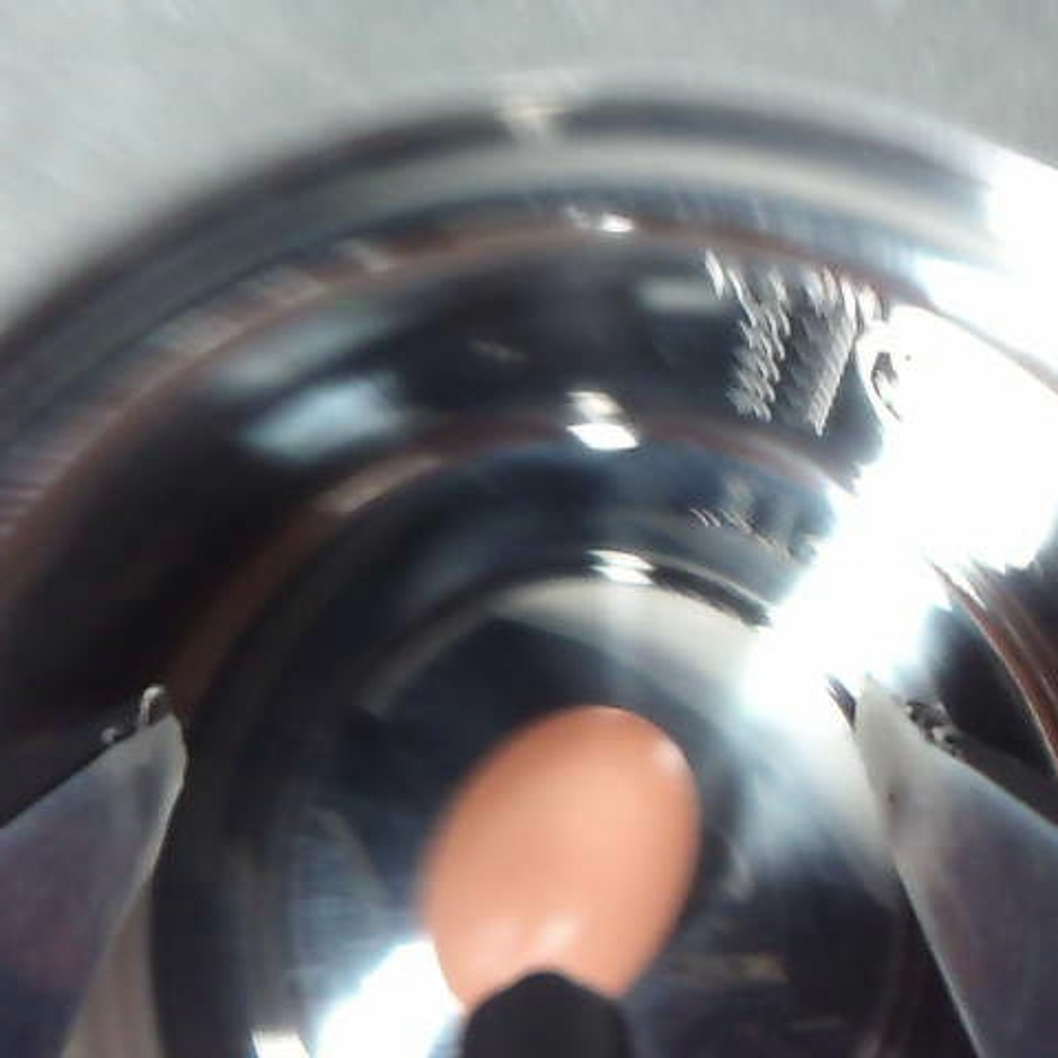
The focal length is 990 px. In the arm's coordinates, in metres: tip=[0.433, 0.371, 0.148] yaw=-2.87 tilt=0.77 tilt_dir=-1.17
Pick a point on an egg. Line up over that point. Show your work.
Egg: pixel (563, 849)
Spot straight below the gripper: (551, 760)
Gap right in the picture ≈ 0.002 m
Gap up in the picture ≈ -0.014 m
Picture right, in the arm's axes = (cos(yaw), sin(yaw)) = (cos(-2.87), sin(-2.87)) = (-0.963, -0.268)
Picture up, in the arm's axes = (-sin(yaw), cos(yaw)) = (0.268, -0.963)
Move = gap right × picture right + gap up × picture up = 0.002 × (-0.963, -0.268) + (-0.014) × (0.268, -0.963) = (-0.006, 0.013) m
Goal = tip + move = (0.433, 0.371) + (-0.006, 0.013) = (0.427, 0.384) m
Length of the move = √((-0.006)² + 0.013²) = 0.014 m
Lined up to begin with (within 0.02 m)? 0.014 < 0.02, so yes
